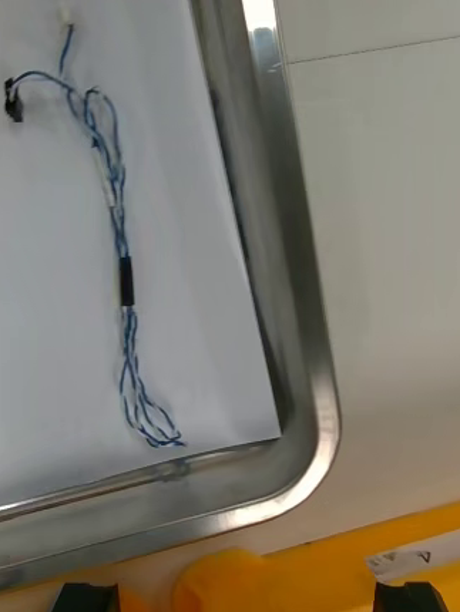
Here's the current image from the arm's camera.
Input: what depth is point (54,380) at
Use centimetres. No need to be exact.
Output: 23 centimetres
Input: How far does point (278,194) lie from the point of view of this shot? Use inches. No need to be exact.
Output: 8 inches
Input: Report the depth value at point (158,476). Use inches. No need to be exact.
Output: 10 inches
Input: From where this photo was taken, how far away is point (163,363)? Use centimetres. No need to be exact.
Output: 24 centimetres
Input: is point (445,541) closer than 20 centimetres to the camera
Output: No
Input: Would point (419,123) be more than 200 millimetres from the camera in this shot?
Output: Yes
